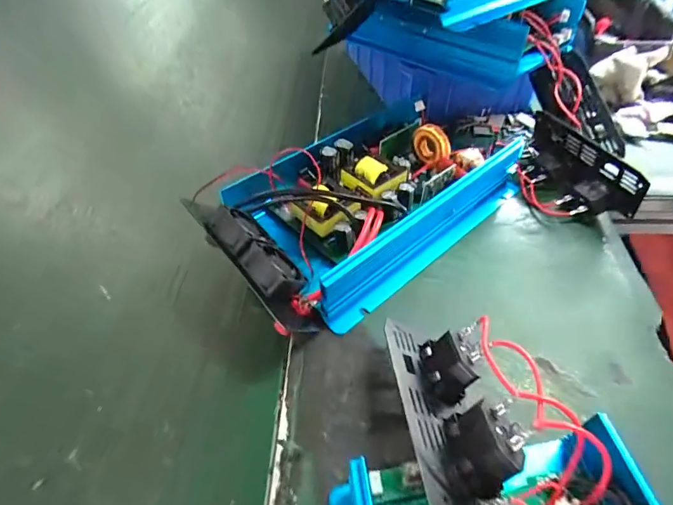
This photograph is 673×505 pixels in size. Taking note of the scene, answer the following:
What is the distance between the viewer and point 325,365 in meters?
0.290

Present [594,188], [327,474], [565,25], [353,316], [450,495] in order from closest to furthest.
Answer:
[450,495] < [327,474] < [353,316] < [594,188] < [565,25]

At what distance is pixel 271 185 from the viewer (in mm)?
350

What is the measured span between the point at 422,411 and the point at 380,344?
0.252 ft

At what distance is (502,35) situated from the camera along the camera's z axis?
378 millimetres

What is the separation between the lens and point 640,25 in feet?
1.845

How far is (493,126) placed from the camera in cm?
50.0

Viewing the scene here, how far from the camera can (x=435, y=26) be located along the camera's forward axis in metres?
0.411

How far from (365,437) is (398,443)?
2.3cm

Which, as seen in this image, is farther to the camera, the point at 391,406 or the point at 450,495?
the point at 391,406

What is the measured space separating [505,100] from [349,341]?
1.214 ft

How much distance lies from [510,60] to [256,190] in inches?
11.75

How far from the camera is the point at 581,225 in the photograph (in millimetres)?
373

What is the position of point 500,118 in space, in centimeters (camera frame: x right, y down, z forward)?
(21.2, -17.2, 50.8)

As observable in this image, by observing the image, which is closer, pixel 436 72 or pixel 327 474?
pixel 327 474

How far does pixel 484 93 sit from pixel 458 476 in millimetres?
418

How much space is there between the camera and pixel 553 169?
1.357ft

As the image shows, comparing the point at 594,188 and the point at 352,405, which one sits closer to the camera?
the point at 352,405

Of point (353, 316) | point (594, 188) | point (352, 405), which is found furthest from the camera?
point (594, 188)

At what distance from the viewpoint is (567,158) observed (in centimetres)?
41.1

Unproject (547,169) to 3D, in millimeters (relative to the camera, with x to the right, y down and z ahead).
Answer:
(224, -87, 416)

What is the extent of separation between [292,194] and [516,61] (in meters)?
0.287

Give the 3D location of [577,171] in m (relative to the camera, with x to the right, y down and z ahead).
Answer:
(0.250, -0.083, 0.405)
